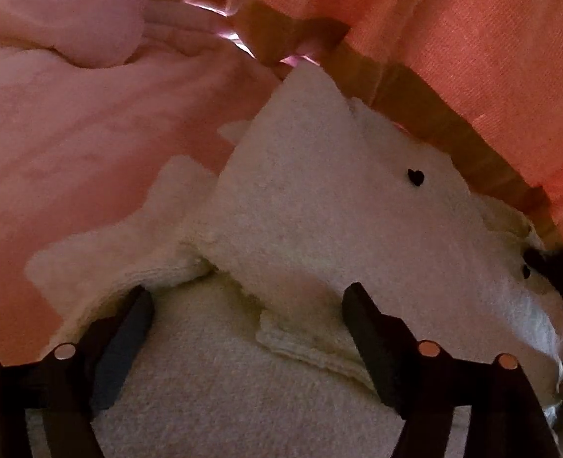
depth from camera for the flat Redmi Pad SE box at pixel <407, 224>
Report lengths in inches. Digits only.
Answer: Not found.
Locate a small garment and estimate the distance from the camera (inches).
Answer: <325, 202>, 6.3 inches
